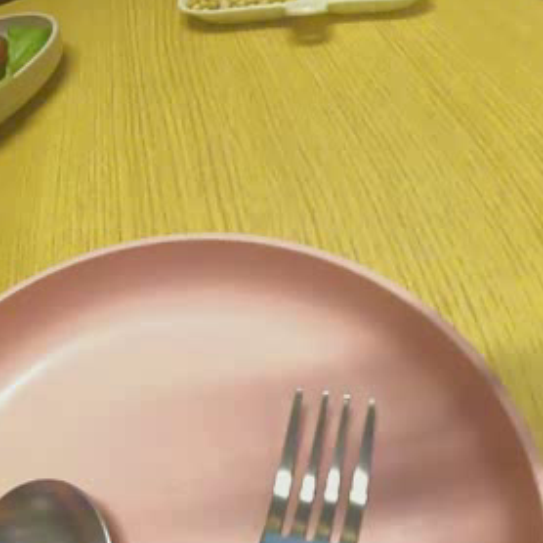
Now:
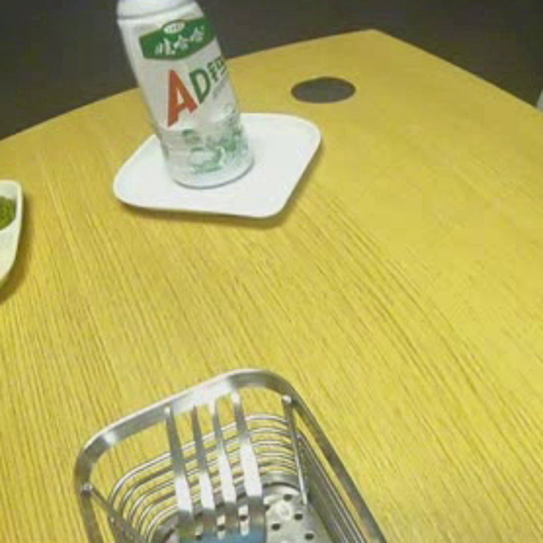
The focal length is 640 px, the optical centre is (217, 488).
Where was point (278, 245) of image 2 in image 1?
out of view
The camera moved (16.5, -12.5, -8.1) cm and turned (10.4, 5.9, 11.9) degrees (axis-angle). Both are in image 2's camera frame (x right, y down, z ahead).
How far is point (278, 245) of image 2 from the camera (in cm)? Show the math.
Match in image 1: out of view, so can't triangulate
Estimated depth ~ 36.1 cm
